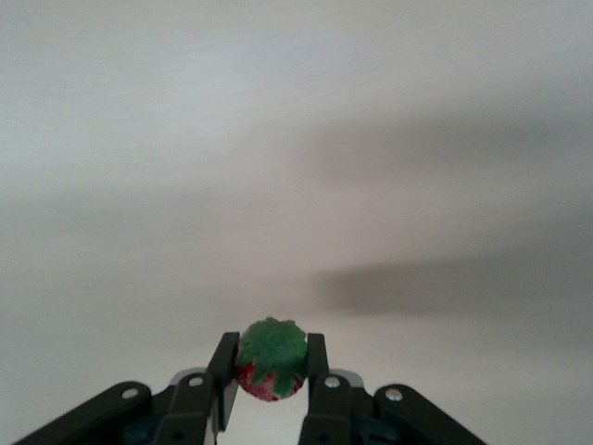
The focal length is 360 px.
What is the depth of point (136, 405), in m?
0.105
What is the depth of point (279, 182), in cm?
20.6
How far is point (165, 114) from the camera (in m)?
0.206
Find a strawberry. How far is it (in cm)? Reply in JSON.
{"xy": [271, 363], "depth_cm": 13.0}
